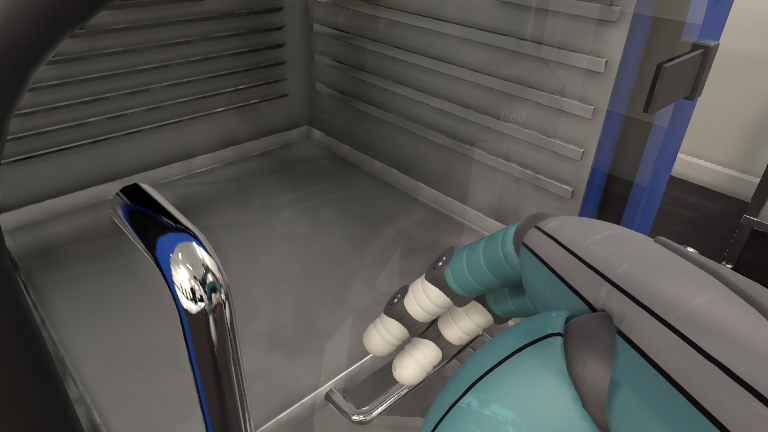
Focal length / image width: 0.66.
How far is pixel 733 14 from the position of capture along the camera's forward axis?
74.14 inches

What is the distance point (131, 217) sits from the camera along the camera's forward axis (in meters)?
0.139

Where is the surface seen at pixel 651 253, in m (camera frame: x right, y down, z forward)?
(0.042, 0.006, 0.082)

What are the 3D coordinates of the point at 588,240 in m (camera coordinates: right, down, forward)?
(0.037, 0.004, 0.093)

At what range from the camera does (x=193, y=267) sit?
0.414ft

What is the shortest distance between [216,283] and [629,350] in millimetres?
96

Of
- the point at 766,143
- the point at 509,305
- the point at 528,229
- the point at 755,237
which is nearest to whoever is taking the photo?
the point at 528,229

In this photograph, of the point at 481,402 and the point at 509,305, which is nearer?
the point at 481,402

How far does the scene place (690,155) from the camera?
7.072 ft

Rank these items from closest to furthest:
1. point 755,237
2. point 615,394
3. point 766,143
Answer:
point 615,394 < point 755,237 < point 766,143

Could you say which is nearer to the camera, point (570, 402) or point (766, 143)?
point (570, 402)

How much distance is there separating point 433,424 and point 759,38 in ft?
7.597

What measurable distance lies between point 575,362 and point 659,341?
12 mm

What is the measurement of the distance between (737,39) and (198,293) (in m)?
2.323

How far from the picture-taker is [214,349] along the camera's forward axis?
135 mm

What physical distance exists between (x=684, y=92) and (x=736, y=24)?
1858 millimetres

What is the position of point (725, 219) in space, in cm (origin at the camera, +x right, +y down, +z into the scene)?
(127.1, 1.3, 192.6)

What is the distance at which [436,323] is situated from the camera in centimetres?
16.8

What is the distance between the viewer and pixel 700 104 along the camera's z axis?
2063 mm

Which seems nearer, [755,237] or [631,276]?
[631,276]

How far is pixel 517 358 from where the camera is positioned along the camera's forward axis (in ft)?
0.248

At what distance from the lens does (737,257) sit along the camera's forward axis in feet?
5.319

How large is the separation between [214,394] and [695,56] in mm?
461
